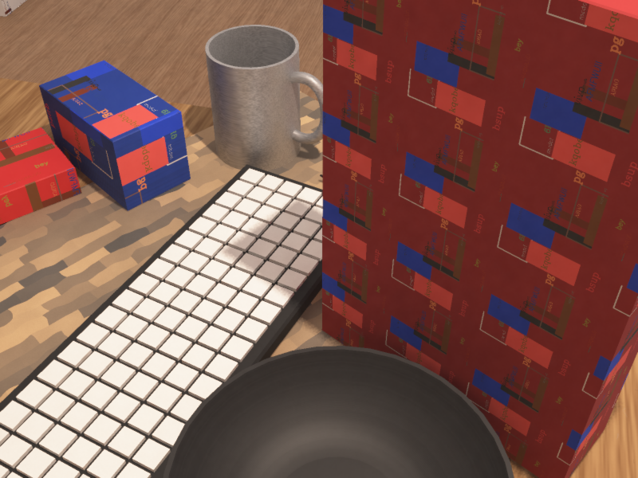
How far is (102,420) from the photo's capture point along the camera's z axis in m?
0.478

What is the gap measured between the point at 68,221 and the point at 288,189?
0.189 meters

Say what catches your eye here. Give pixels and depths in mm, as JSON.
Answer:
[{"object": "mug", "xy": [258, 96], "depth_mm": 649}]

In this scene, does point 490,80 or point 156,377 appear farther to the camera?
point 156,377

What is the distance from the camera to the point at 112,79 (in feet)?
2.240

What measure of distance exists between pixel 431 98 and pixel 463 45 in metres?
0.036

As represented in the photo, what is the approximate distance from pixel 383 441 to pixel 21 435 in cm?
22.6

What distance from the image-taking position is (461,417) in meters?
0.459

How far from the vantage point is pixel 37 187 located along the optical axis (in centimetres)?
64.6

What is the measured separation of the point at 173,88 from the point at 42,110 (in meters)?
1.842

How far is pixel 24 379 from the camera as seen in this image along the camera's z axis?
507 mm

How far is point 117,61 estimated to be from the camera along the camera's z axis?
8.887ft

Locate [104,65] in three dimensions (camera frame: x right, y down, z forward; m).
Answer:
(-0.198, -0.160, 0.701)

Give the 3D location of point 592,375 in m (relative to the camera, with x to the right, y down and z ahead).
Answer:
(0.141, 0.070, 0.391)

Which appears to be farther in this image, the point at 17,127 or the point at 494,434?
the point at 17,127

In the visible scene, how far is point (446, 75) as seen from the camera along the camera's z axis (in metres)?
0.357

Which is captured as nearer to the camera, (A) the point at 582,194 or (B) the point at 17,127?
(A) the point at 582,194

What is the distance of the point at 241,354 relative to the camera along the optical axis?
51.7 cm
